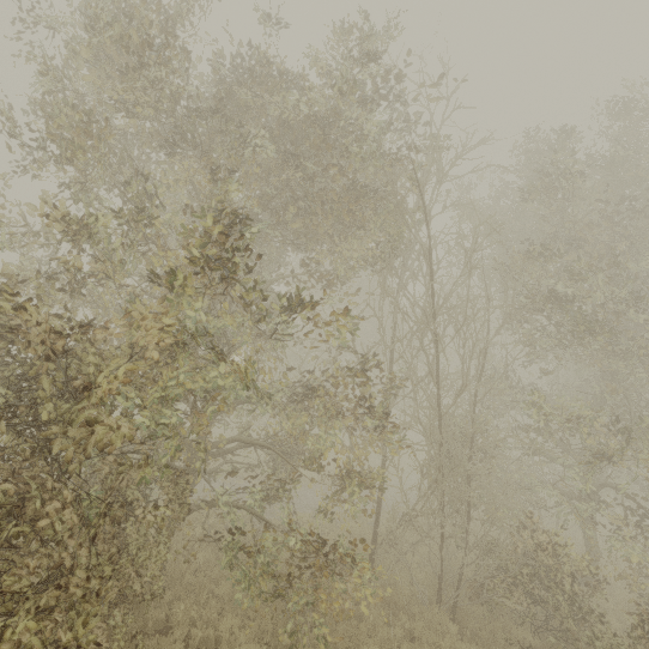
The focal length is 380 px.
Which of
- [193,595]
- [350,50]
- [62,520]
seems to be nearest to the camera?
[62,520]

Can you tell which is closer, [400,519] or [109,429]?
[109,429]

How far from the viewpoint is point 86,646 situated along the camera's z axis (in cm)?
434

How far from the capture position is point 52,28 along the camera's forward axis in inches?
239

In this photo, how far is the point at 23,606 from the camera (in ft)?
13.8

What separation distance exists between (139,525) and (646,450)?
10.8 metres

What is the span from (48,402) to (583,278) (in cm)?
1081

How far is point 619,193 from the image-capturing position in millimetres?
13163

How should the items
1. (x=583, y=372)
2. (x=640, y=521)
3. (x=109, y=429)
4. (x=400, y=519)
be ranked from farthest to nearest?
(x=583, y=372)
(x=640, y=521)
(x=400, y=519)
(x=109, y=429)

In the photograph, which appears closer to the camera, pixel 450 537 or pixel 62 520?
pixel 62 520

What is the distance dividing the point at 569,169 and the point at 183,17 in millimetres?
9222

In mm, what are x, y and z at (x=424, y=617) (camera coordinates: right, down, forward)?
(2217, 6566, 8916)

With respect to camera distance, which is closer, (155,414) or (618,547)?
(155,414)

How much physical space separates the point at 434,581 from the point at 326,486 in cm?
832

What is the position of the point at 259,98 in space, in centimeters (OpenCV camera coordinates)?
(-129, -441, 730)

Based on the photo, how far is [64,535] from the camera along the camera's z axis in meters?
4.36

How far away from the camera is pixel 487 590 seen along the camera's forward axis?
9.93 m

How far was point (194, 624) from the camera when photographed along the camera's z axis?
297 inches

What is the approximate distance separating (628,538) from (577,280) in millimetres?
6237

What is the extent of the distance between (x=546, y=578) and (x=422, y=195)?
30.4ft

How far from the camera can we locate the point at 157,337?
4053 mm

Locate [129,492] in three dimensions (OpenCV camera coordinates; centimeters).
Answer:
(-297, 255, 576)

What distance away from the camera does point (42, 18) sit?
5.61 m
